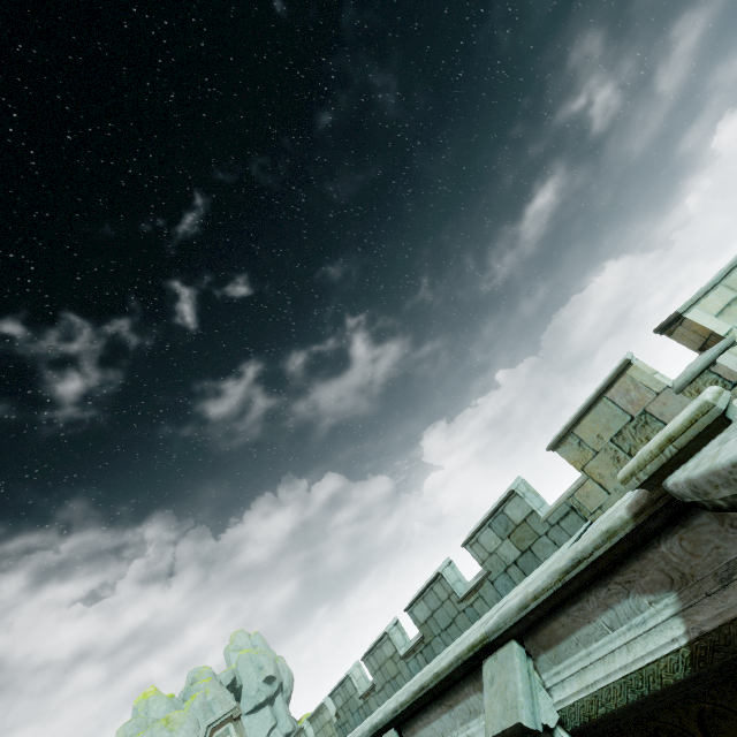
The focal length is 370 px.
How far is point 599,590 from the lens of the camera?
3.74 metres

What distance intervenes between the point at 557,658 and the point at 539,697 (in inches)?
17.5

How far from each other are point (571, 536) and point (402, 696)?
4267mm

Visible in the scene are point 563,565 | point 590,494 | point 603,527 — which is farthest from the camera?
point 590,494

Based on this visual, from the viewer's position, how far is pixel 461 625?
31.7ft

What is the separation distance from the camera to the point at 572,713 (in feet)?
12.6

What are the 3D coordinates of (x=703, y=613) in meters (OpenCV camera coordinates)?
(2.79, 2.04, 3.07)

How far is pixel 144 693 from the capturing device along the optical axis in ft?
106

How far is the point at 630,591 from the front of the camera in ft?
11.6

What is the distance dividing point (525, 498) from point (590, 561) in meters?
4.77

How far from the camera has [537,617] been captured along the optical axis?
417 cm

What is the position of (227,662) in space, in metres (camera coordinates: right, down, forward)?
(-16.64, 34.71, 43.47)

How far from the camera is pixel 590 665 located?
12.4 feet

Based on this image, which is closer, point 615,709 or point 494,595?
point 615,709

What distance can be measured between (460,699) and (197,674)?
43151mm

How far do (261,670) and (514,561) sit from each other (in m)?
45.8

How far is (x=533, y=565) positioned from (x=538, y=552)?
1.21 feet

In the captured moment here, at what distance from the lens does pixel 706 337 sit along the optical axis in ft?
20.2

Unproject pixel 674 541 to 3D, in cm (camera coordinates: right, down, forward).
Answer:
(270, 153, 325)

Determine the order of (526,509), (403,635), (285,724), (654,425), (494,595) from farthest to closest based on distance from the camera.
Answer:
(285,724) > (403,635) > (494,595) > (526,509) > (654,425)

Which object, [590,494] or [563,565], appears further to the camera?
[590,494]

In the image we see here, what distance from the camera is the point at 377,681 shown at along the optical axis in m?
12.5

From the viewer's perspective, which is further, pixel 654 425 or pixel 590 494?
pixel 590 494
